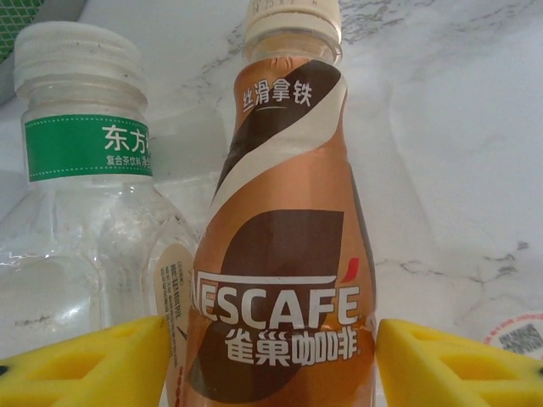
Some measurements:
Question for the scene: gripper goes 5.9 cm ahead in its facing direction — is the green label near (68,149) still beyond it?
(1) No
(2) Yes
(1) No
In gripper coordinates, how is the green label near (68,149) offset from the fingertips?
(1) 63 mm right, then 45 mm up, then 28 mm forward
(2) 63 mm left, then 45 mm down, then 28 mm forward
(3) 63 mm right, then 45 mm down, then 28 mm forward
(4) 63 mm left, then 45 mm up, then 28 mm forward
(4) 63 mm left, then 45 mm up, then 28 mm forward
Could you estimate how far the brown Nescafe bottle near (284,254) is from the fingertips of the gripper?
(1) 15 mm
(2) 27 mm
(2) 27 mm
